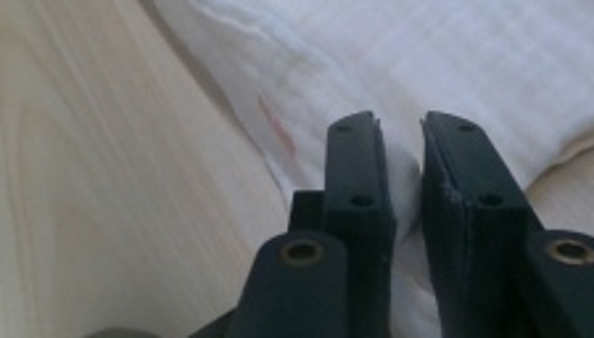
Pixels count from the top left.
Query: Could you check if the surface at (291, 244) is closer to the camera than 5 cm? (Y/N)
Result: N.
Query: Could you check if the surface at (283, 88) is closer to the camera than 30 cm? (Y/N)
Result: Y.
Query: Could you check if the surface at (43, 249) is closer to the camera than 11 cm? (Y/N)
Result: N.
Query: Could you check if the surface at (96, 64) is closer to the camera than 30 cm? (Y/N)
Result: Y.
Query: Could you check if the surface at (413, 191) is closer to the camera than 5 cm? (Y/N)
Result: N.
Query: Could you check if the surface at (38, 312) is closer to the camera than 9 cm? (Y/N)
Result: N.
